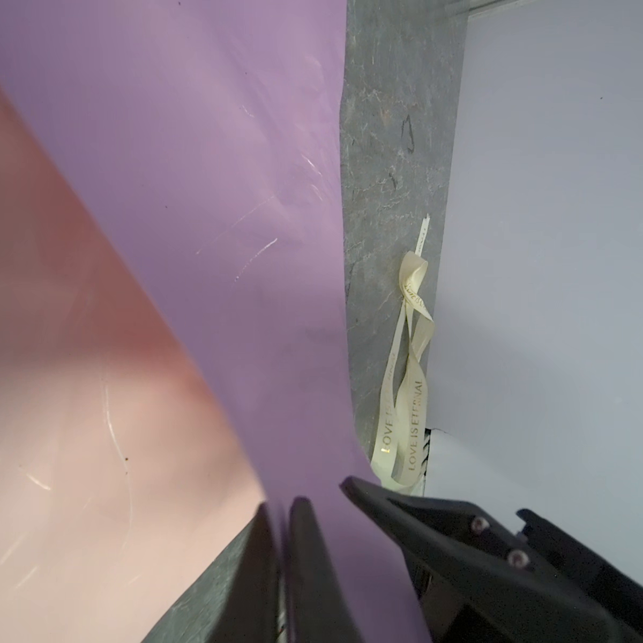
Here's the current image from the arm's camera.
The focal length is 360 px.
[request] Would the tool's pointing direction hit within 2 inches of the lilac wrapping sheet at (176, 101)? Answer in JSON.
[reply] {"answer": false}
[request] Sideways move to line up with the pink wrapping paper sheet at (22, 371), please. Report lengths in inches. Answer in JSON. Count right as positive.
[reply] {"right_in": -3.1}
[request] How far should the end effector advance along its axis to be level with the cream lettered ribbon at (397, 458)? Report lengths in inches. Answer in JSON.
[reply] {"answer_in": 9.6}
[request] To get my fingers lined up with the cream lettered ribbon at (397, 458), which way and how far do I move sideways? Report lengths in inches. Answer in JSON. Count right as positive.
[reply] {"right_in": 5.7}
